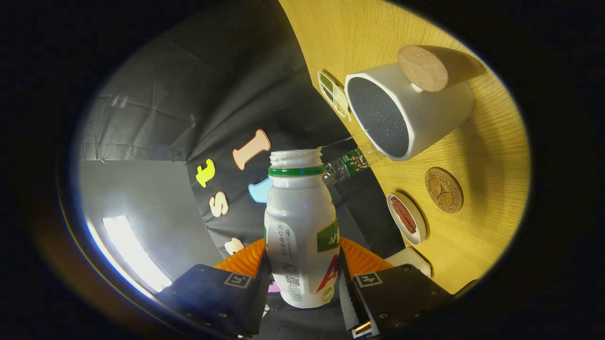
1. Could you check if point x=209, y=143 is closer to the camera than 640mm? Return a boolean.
false
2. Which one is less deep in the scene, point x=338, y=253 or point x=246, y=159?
point x=338, y=253
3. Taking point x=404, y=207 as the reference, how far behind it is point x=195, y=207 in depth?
789mm
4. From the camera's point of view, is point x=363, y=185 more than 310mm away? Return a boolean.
true
